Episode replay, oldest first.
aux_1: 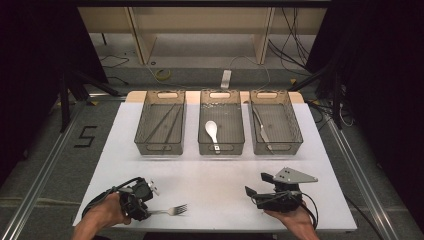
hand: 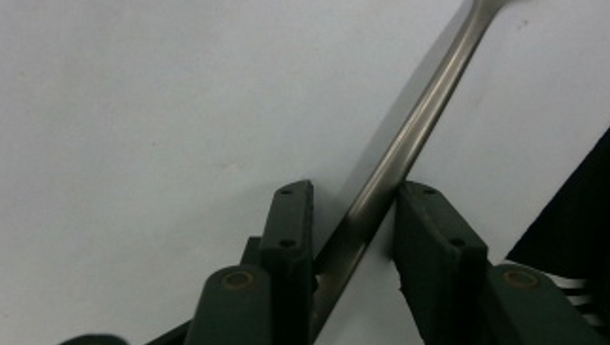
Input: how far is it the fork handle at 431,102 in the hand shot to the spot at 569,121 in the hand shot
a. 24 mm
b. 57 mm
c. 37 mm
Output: c. 37 mm
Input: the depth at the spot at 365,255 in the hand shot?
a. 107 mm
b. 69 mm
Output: a. 107 mm
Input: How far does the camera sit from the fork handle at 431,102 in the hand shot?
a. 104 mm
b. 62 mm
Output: a. 104 mm
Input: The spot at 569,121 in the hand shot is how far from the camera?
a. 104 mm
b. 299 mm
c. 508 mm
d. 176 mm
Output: a. 104 mm
